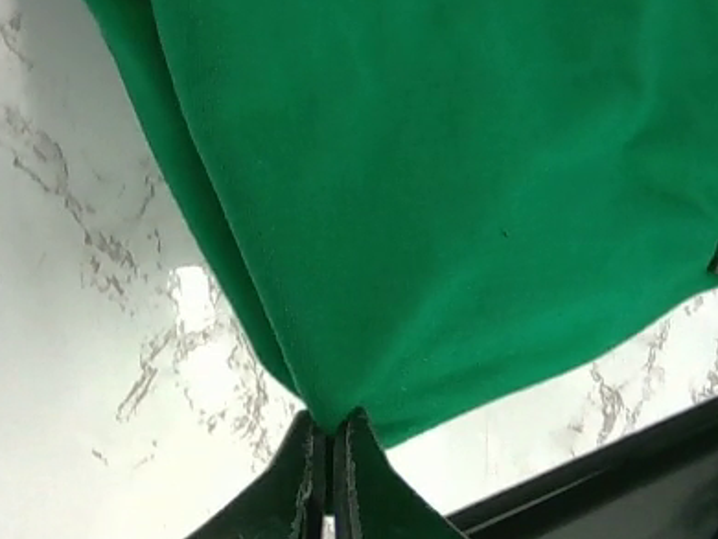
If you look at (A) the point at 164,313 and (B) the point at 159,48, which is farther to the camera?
(A) the point at 164,313

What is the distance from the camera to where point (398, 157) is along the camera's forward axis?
0.180m

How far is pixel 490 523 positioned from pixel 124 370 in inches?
7.35

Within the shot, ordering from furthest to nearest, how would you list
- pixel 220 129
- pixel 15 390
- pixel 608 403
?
pixel 608 403 → pixel 15 390 → pixel 220 129

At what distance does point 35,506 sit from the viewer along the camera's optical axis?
0.205m

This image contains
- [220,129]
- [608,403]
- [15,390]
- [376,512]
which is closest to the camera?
[376,512]

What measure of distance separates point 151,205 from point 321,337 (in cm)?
7.2

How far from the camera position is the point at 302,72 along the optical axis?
6.87 inches

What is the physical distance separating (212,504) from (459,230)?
0.421ft

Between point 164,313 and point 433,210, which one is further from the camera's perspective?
point 164,313

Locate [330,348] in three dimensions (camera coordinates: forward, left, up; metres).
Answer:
(0.155, 0.006, -0.017)

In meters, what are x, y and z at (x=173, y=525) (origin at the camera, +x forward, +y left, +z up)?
(0.230, 0.061, -0.084)

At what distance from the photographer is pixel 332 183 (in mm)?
171

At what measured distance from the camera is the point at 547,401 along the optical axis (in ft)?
1.006

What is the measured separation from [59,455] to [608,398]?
23.6 cm

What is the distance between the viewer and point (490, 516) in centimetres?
31.3

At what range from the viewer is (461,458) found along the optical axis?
0.951ft

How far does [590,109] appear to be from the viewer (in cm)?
20.1

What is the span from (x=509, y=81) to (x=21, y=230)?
5.21 inches

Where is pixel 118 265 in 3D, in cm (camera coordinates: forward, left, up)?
(19.8, 6.6, 0.1)

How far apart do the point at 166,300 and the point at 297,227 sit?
0.063m

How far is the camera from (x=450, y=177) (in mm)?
183
